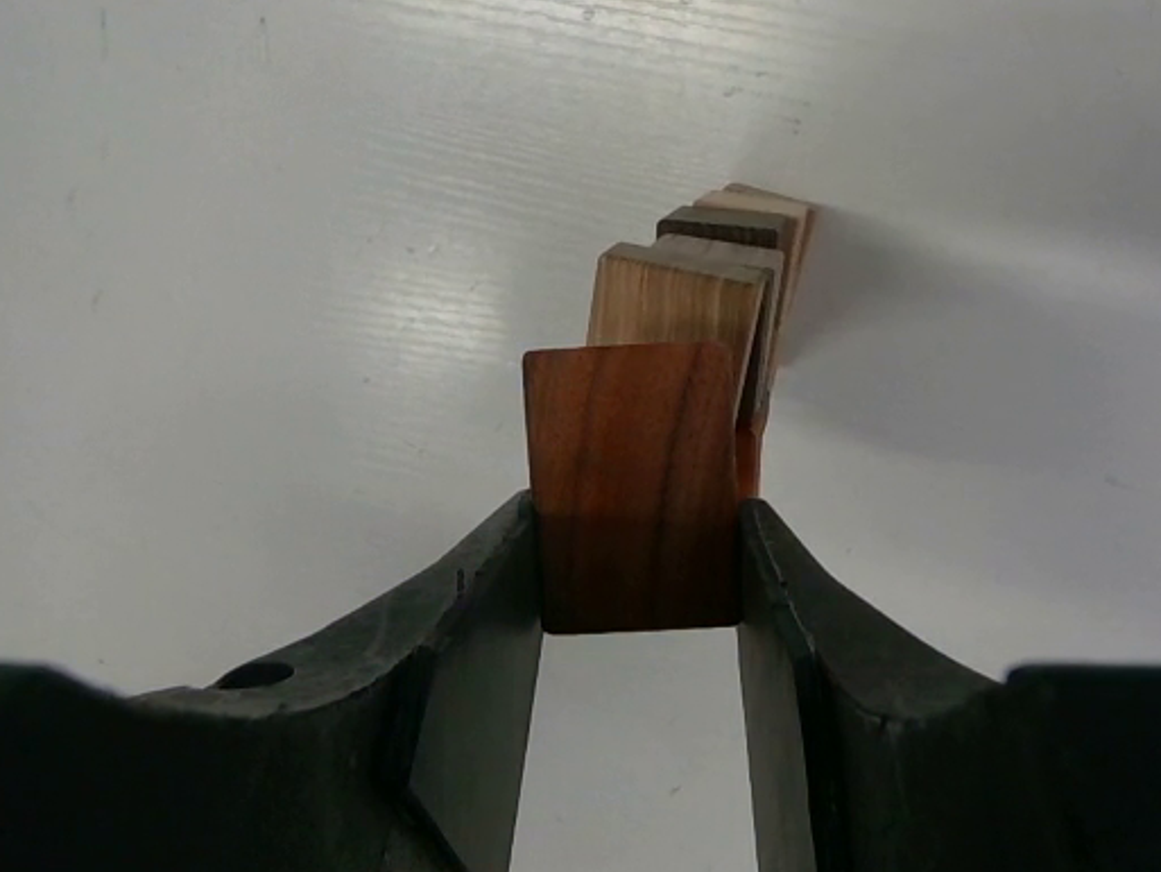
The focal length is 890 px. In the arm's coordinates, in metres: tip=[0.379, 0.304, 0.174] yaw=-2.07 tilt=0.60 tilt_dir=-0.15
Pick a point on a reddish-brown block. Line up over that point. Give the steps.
Reddish-brown block: at (637, 485)
Where the gripper would land: (643, 515)
Error right in the picture ≈ 0.004 m
Error up in the picture ≈ 0.012 m
Picture right, in the arm's axes = (cos(yaw), sin(yaw)) = (cos(-2.07), sin(-2.07)) = (-0.479, -0.878)
Picture up, in the arm's axes = (-sin(yaw), cos(yaw)) = (0.878, -0.479)
Move = error right × picture right + error up × picture up = 0.004 × (-0.479, -0.878) + 0.012 × (0.878, -0.479) = (0.009, -0.009) m
Goal = tip + move = (0.379, 0.304) + (0.009, -0.009) = (0.388, 0.295) m
Length of the move = √(0.009² + (-0.009)²) = 0.013 m
Already lined up (within 0.02 m)? 0.013 < 0.02, so yes
